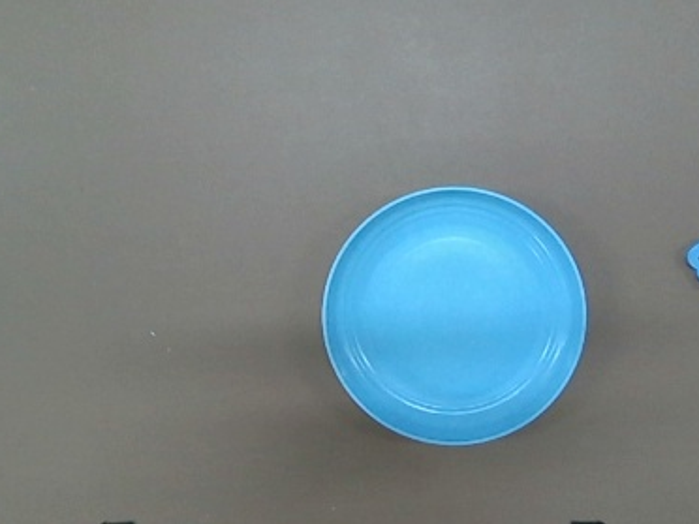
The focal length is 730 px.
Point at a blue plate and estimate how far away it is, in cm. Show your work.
Location: (453, 310)
Edges: (324, 316), (585, 316)
Size in pixels = 585 - 324 = 261 px
Physical size: about 19.5 cm
Depth = focal length * physical size / size in pixels = 730 * 19.5 / 261 = 54.5 cm
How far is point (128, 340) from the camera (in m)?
0.581
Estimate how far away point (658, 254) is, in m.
0.562
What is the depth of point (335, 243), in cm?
56.8
